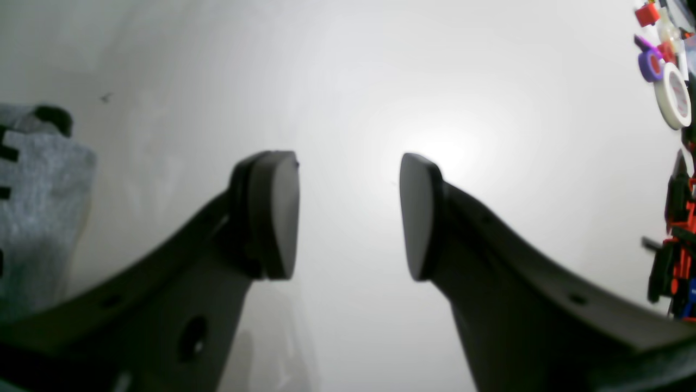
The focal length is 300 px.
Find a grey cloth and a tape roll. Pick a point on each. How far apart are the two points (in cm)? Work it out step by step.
Grey cloth: pixel (47, 178), depth ≈ 17.7 cm
Tape roll: pixel (670, 87), depth ≈ 48.1 cm
Offset across the image ≈ 73.3 cm
Depth offset = 48.1 - 17.7 = 30.4 cm
Straight-line distance = sqrt(offset across the image^2 + depth offset^2) = sqrt(73.3^2 + 30.4^2) = 79.4 cm
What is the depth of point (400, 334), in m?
0.268
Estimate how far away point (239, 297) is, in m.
0.088
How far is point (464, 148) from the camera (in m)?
0.321
